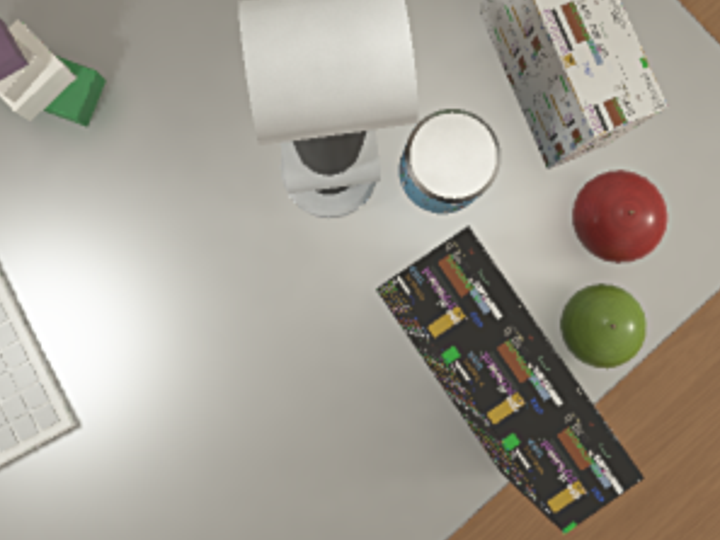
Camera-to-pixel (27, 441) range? The scene depth at pixel (27, 441) is 1076 mm.
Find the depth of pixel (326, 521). The estimated depth of pixel (326, 521) from the camera is 1092 mm.
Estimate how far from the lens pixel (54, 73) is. In this image, the depth of pixel (54, 73) is roughly 1001 mm.
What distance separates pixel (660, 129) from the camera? The depth of pixel (660, 129) is 1108 mm.
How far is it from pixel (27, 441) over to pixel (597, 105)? The distance of pixel (27, 441) from pixel (597, 105) is about 538 mm.
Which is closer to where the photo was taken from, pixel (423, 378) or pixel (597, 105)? In the depth comparison of pixel (423, 378) and pixel (597, 105), the closer one is pixel (597, 105).
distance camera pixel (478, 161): The camera is separated from pixel (478, 161) by 994 mm.
